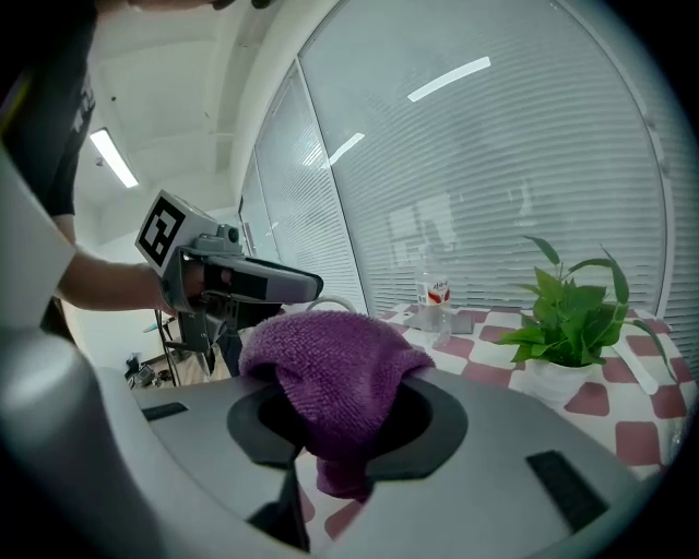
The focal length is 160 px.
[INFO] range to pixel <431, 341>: 338 millimeters.
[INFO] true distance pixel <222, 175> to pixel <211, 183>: 253 millimeters.
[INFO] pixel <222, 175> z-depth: 2263 millimeters.
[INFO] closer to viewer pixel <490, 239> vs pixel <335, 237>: Pixel <490, 239>.
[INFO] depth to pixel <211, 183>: 2191 millimeters.
